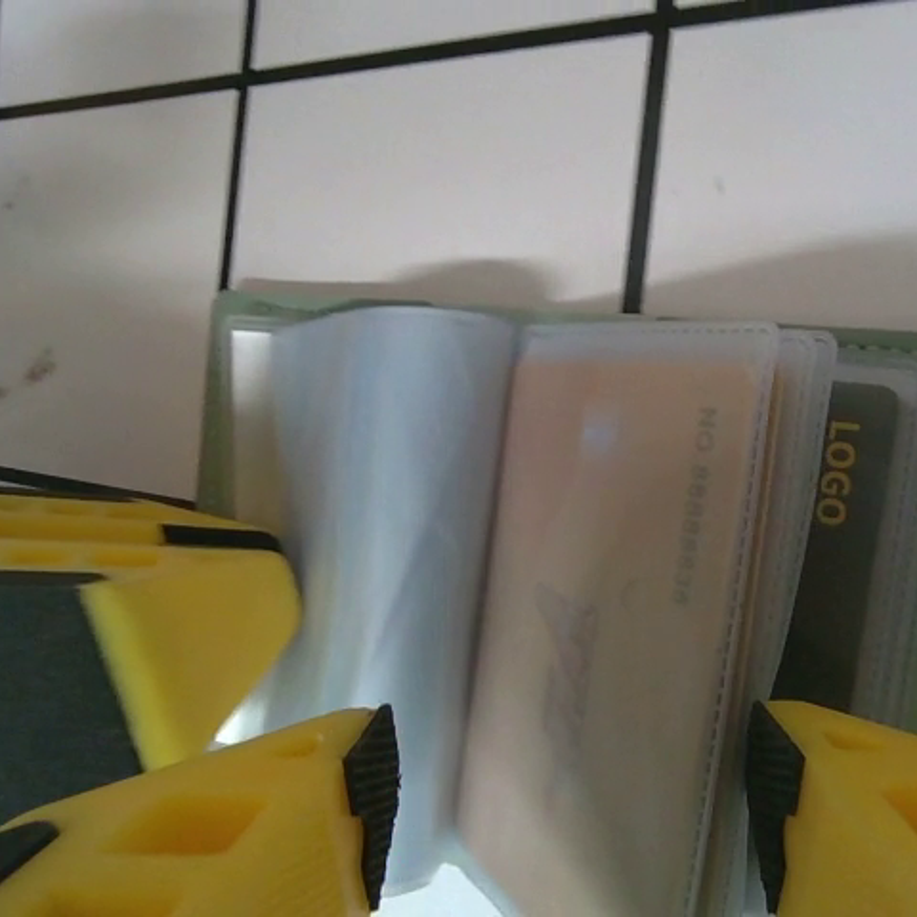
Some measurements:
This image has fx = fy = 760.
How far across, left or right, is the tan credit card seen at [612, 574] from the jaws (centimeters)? 0.6 cm right.
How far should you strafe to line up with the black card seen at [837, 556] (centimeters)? 4.0 cm right.
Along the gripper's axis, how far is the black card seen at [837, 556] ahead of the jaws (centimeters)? 2.7 cm.
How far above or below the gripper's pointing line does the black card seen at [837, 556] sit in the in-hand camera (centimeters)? 1.0 cm up.
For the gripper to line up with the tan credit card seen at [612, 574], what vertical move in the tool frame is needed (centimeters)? 1.1 cm up.
